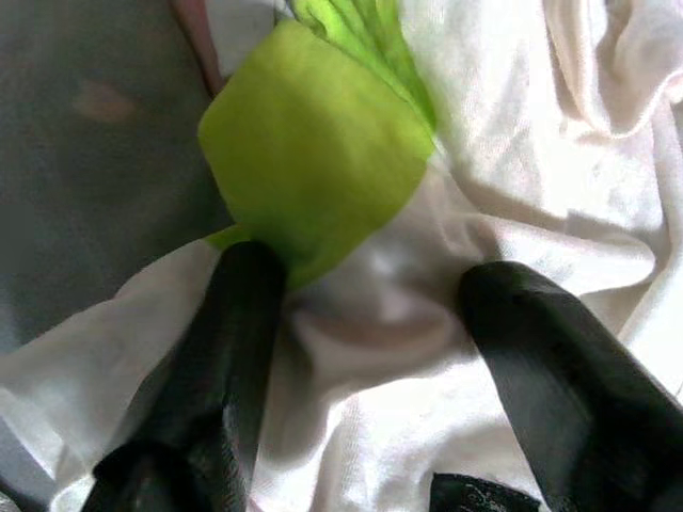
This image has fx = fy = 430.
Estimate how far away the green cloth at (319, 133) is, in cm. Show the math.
Actual span ~ 4.7 cm
Edges: (238, 70), (407, 201)
Span in pixels = sqrt((407 - 238)**2 + (201 - 70)**2) = 214 px
Distance from the camera = focal length * actual span / span in pixels = 430 * 4.7 / 214 = 9.4 cm
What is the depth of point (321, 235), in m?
0.095
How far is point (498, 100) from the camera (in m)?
0.095
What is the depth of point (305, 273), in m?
0.097
